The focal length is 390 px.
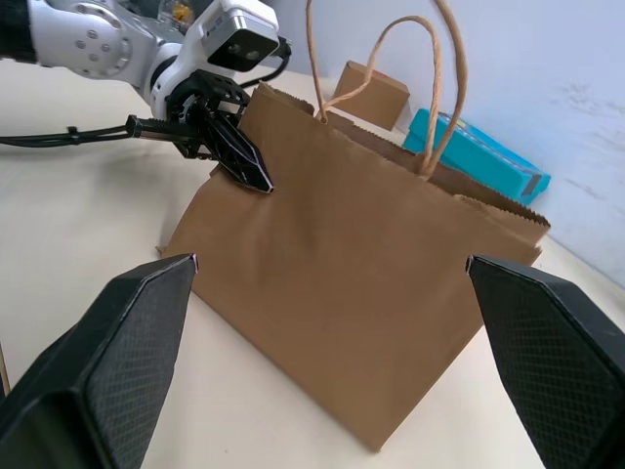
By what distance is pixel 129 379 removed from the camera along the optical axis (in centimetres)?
6.4

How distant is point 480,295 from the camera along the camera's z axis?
9.6 cm

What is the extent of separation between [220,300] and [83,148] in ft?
0.698

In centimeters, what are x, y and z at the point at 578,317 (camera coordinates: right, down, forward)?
(4.5, 1.4, 6.4)

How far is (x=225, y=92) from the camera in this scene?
0.279 meters

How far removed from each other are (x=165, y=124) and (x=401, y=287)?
0.632 feet

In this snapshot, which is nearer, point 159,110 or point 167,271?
point 167,271

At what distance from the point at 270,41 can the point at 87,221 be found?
188 mm

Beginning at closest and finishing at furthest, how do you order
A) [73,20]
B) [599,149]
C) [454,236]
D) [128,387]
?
[128,387] < [454,236] < [73,20] < [599,149]

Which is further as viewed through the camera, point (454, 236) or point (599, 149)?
point (599, 149)

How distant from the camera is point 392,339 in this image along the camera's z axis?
21.0cm

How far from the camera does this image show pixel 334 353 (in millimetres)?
224

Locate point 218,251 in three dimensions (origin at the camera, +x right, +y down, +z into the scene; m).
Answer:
(-0.059, 0.014, 0.259)

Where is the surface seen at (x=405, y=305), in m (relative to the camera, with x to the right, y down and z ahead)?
(0.052, 0.039, 0.204)

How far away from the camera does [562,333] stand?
65 millimetres

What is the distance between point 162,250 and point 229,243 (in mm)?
65

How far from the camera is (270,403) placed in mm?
228

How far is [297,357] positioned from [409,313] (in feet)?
0.248

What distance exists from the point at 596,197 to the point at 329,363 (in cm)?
70.5

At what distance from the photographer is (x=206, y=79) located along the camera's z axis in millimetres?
275

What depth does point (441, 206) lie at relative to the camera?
0.193 m

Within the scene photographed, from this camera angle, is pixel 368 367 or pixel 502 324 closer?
pixel 502 324

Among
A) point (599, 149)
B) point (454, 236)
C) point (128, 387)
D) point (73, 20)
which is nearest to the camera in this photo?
point (128, 387)
